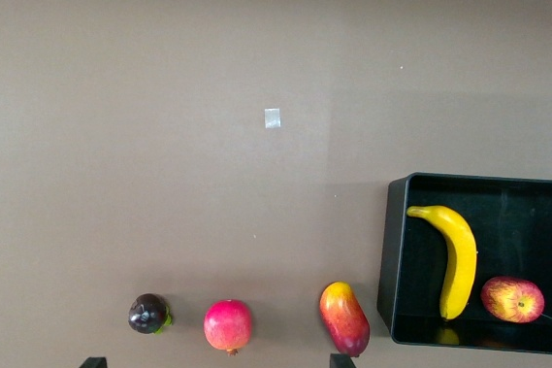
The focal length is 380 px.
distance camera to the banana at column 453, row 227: 0.565 m
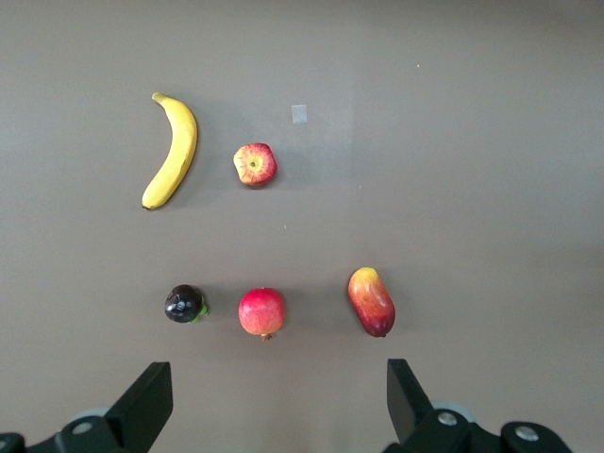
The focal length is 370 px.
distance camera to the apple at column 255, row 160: 0.566 m
